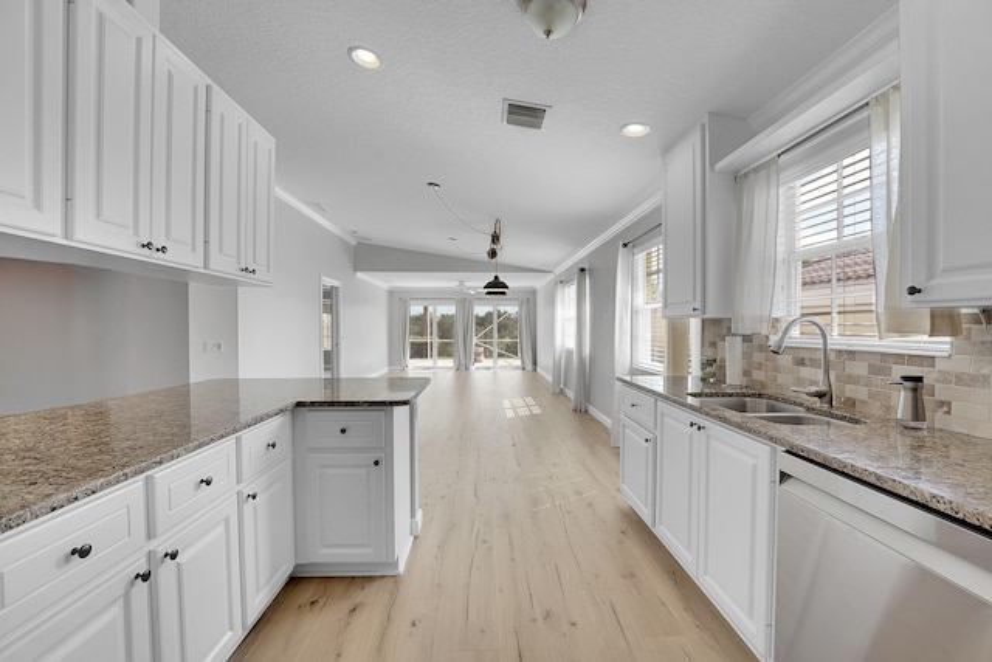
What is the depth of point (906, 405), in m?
1.372
